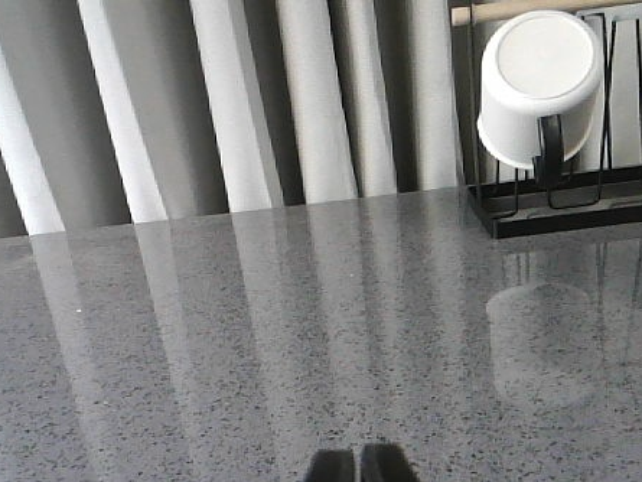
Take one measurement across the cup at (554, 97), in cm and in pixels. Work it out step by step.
Real size ≈ 8.4 cm
Opposite edges: (481, 92), (595, 100)
Size in the image = √((595 − 481)² + (100 − 92)²) = 114 px
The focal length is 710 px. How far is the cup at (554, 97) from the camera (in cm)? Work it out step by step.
Distance = focal length × real size ÷ size in the image = 710 × 8.4 ÷ 114 = 52.3 cm
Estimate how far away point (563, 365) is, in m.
0.381
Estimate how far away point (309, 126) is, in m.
0.747
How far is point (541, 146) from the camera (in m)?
0.537
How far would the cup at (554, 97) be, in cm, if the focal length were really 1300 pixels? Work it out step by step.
Distance = focal length × real size ÷ size in the image = 1300 × 8.4 ÷ 114 = 95.8 cm
